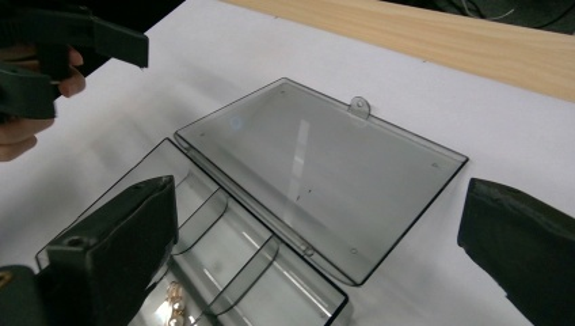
In the depth comparison of the surface at x=266, y=257 and the lid at x=319, y=174, the closer one is the surface at x=266, y=257.
The image puts the surface at x=107, y=83 at a depth of 41.3 centimeters.
In this image, the depth of the surface at x=45, y=143 is roughly 37.6 centimeters.
